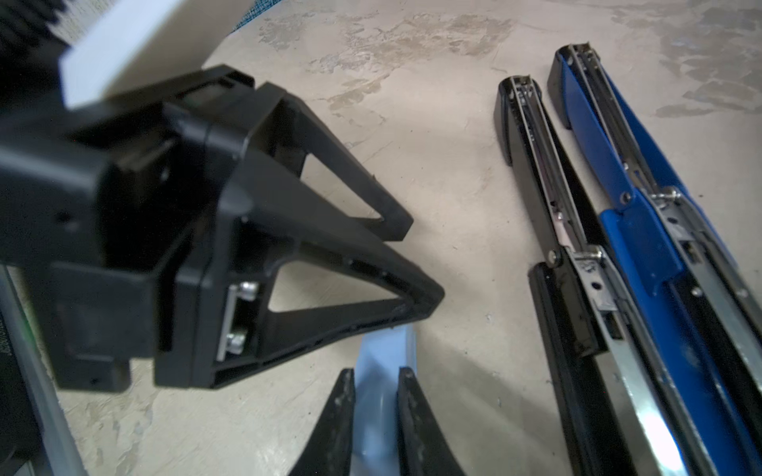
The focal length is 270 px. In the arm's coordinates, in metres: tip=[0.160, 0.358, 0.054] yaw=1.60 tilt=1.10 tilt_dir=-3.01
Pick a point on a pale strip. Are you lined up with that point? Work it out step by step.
Pale strip: pixel (383, 357)
Where the gripper would land if lowered straight down: (373, 387)
Gap right in the picture: about 0.002 m
Gap up in the picture: about 0.010 m
Picture right, in the arm's axes = (cos(yaw), sin(yaw)) = (cos(1.60), sin(1.60)) = (-0.029, 1.000)
Picture up, in the arm's axes = (-sin(yaw), cos(yaw)) = (-1.000, -0.029)
Move = gap right * picture right + gap up * picture up = 0.002 * (-0.029, 1.000) + 0.010 * (-1.000, -0.029) = (-0.010, 0.002) m
New position = tip + move = (0.160, 0.358) + (-0.010, 0.002) = (0.150, 0.360) m
Distance to move = sqrt((-0.010)^2 + 0.002^2) = 0.010 m
Lined up (within 0.02 m)? 0.010 < 0.02, so yes
